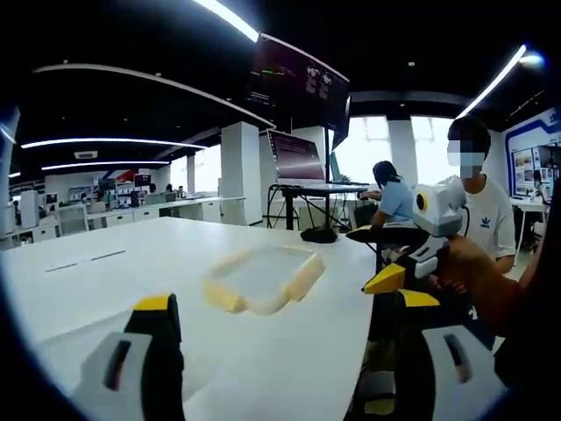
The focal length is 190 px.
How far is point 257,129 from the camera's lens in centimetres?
452.6

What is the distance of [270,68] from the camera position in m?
0.597

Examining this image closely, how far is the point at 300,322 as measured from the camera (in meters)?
0.175

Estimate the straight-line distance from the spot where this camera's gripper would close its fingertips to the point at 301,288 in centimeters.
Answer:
12.6

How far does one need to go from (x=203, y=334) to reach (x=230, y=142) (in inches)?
180.85

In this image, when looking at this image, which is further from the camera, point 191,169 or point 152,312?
point 191,169

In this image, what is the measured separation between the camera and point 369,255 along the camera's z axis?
0.350m

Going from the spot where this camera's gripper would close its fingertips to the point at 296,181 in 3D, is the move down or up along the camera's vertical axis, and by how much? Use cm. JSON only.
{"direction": "up", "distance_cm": 17.0}

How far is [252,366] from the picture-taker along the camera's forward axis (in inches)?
4.44

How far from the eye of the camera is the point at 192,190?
5.432 meters

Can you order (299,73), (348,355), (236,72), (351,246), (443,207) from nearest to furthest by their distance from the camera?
(348,355) < (443,207) < (351,246) < (299,73) < (236,72)

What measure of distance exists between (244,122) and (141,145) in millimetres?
3327

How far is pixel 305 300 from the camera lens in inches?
8.62

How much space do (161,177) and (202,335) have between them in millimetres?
6964

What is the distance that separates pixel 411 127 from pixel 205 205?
16.175 ft

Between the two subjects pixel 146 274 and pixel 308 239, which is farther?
pixel 308 239

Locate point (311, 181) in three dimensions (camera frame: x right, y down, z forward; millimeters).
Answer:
(124, -127, 847)

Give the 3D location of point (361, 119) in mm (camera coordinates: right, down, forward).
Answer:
(1983, -2319, 4095)

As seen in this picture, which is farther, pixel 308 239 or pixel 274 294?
pixel 308 239

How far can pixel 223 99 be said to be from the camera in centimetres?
284.7

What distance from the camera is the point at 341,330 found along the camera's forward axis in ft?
0.506

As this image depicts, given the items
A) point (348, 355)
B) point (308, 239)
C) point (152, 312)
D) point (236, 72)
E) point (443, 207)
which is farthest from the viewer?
point (236, 72)

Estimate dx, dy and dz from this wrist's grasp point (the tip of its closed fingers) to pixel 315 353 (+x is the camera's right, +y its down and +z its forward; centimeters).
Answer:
(3.0, 7.9, 0.2)

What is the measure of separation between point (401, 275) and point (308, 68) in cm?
90.4

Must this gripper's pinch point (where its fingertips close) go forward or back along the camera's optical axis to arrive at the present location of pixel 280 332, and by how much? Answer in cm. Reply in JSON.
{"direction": "forward", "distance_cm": 3.5}

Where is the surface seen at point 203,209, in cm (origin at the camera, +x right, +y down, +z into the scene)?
(-130.0, -0.3, 276.7)

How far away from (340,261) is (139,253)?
1.595 ft
